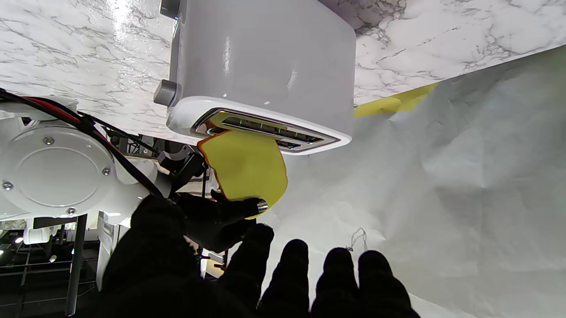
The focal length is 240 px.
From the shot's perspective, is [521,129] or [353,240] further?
[353,240]

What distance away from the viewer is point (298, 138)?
0.315 meters

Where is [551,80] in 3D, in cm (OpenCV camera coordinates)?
(65.3, -21.2, 56.2)

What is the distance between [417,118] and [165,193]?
809 millimetres

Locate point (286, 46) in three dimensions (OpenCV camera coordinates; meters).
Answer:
(0.009, -0.124, 0.244)

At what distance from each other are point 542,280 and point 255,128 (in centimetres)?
66.5

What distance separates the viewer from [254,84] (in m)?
0.223

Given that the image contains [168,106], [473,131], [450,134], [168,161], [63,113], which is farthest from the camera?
[450,134]

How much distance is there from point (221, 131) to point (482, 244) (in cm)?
68.7

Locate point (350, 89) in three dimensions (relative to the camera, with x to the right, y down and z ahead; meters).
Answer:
(0.092, -0.099, 0.303)

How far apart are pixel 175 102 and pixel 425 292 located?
2.500 feet

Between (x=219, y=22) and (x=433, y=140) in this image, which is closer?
(x=219, y=22)

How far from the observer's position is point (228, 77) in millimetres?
211

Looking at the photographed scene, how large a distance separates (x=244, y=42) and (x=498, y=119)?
73.9cm

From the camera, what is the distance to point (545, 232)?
1.672 feet

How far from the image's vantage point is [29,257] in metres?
4.808

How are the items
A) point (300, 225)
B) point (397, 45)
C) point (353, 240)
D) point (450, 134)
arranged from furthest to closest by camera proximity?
point (300, 225) → point (353, 240) → point (450, 134) → point (397, 45)

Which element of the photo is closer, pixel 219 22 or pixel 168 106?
pixel 219 22

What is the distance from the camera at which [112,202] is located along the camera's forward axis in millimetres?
230

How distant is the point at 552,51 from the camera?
0.564 meters

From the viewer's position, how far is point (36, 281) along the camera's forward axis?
4555 millimetres

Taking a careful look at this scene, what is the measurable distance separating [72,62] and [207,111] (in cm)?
42.2

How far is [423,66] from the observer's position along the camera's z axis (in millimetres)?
423
